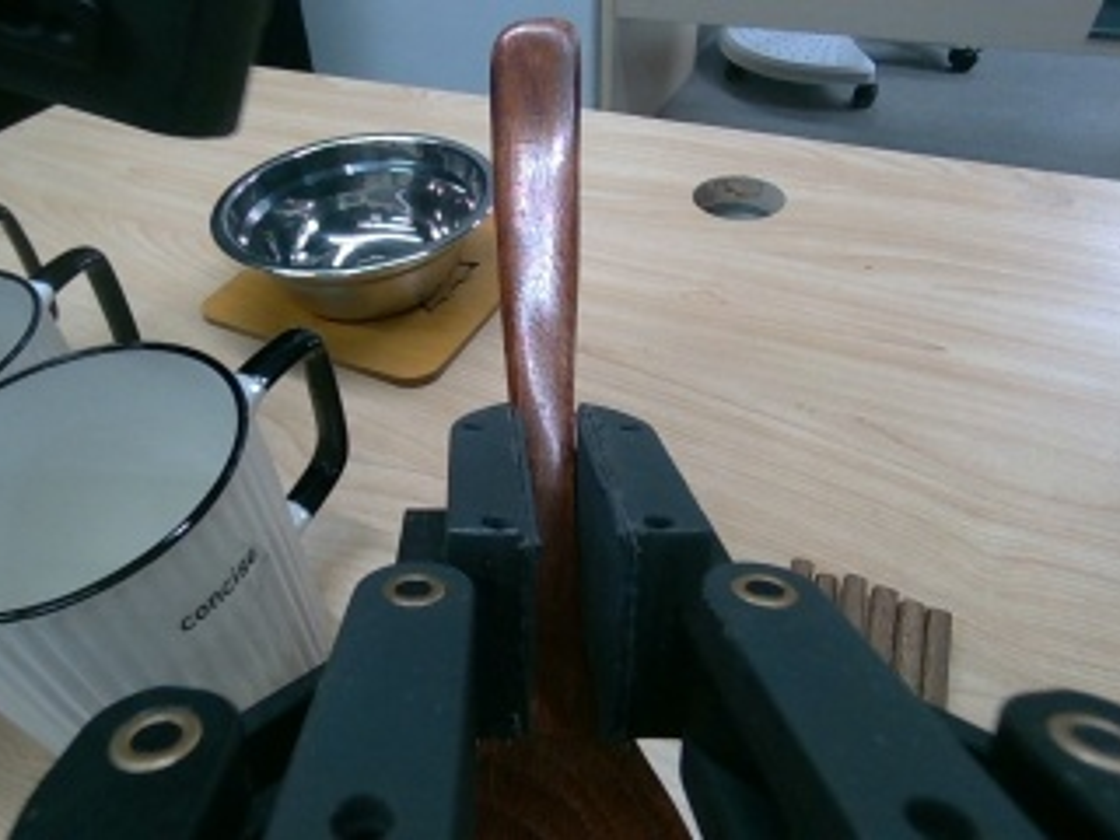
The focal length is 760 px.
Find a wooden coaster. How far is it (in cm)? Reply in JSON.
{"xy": [404, 348], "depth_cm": 34.4}
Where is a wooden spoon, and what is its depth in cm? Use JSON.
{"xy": [568, 785], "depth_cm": 8.3}
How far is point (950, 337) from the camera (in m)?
0.32
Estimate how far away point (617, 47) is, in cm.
154.6
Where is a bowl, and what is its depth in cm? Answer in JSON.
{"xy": [351, 215], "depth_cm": 39.6}
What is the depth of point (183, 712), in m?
0.06
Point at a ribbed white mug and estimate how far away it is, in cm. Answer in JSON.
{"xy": [78, 551], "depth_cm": 21.2}
